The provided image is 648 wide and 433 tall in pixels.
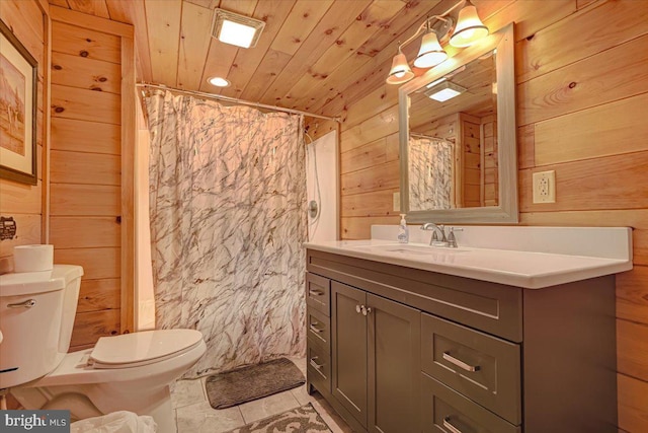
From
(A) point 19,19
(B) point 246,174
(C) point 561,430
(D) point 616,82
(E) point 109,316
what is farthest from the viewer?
(B) point 246,174

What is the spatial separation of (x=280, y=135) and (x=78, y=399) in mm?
1920

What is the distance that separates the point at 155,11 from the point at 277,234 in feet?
4.97

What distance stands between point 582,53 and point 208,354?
2.52 metres

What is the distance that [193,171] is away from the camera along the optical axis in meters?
2.12

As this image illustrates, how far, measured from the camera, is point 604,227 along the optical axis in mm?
1005

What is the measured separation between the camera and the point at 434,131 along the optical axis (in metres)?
1.69

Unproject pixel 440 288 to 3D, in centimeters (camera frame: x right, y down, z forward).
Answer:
(37, 23, 98)

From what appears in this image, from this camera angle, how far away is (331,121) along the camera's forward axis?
267cm

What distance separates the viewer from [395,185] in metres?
1.98

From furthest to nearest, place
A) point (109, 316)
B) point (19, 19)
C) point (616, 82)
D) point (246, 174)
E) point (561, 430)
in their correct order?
point (246, 174) > point (109, 316) > point (19, 19) > point (616, 82) > point (561, 430)

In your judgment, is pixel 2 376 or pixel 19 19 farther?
pixel 19 19

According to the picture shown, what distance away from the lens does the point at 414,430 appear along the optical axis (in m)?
1.08

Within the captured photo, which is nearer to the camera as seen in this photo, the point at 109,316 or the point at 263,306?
the point at 109,316

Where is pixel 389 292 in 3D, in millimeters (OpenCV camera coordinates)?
(250, 291, 1197)

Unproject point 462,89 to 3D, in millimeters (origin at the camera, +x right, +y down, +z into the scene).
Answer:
(675, -618, 1524)

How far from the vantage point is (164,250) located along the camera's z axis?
6.64 ft

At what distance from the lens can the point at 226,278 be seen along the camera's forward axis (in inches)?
87.4

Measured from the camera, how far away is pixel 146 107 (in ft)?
6.77

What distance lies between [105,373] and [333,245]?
109cm

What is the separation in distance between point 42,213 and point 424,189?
76.2 inches

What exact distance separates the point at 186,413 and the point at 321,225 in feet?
5.53

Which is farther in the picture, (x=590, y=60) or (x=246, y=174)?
(x=246, y=174)
